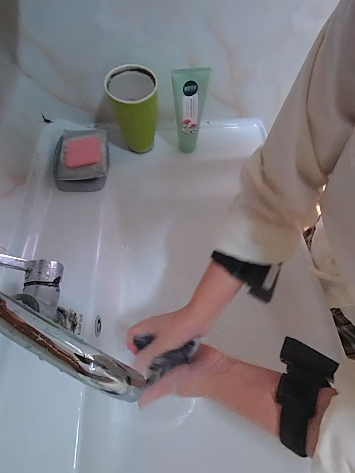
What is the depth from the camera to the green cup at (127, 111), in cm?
42.5
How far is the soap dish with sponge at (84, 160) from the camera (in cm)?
44.7
